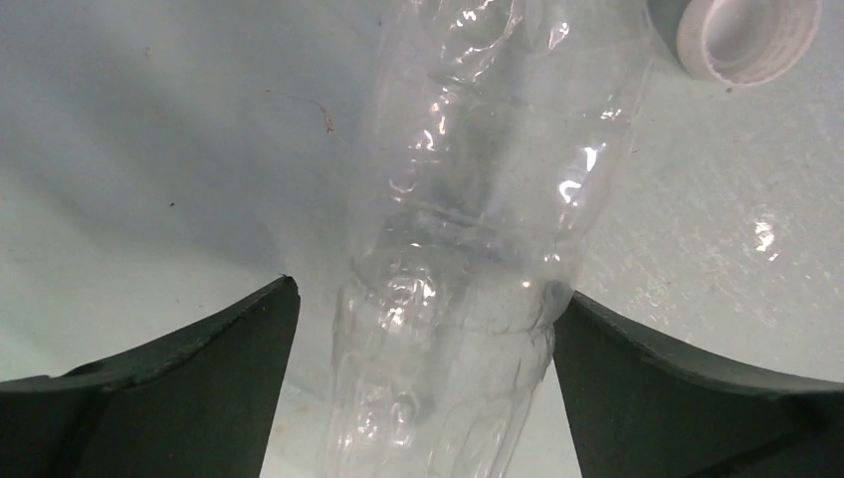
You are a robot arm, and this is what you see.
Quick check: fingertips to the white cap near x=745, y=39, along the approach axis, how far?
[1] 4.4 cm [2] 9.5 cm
[1]
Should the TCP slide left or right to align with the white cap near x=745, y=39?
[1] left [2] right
[2]
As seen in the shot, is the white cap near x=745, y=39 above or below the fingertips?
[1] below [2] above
[2]
